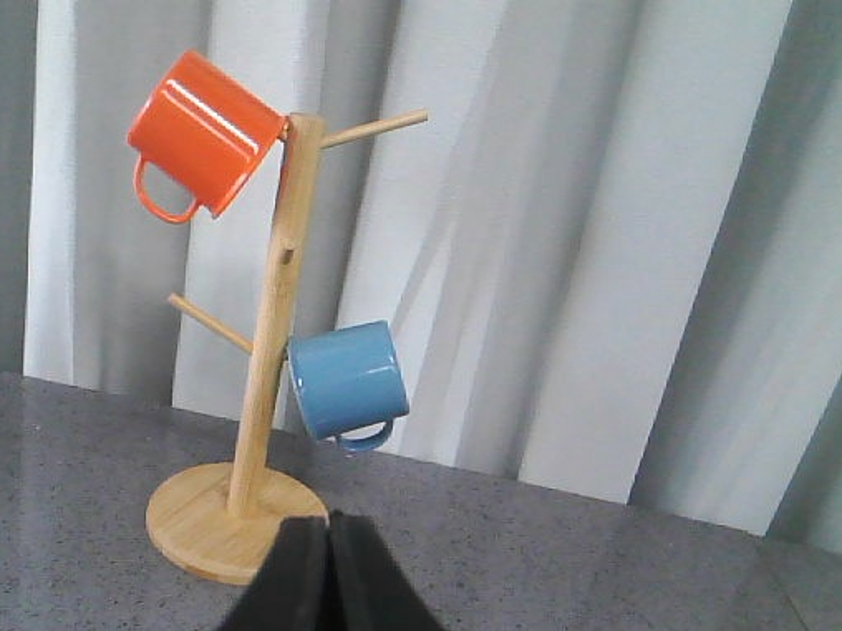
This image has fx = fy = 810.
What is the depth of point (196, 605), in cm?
50.0
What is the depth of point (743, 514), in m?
0.688
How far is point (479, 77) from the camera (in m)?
0.570
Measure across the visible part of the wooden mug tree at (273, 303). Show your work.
Actual span ≈ 29.1 cm
Opposite edges: (203, 577), (321, 118)
Span in pixels = √((321 − 203)² + (577 − 118)²) = 474 px
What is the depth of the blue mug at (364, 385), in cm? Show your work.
Actual span ≈ 6.7 cm
Opposite edges: (299, 402), (401, 376)
Span in pixels = √((401 − 299)² + (402 − 376)²) = 105 px
Distance from the camera = focal length × actual span ÷ span in pixels = 810 × 6.7 ÷ 105 = 51.7 cm
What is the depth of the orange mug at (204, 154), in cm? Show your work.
Actual span ≈ 6.7 cm
Opposite edges: (143, 109), (243, 183)
Span in pixels = √((243 − 143)² + (183 − 109)²) = 124 px
Distance from the camera = focal length × actual span ÷ span in pixels = 810 × 6.7 ÷ 124 = 43.8 cm
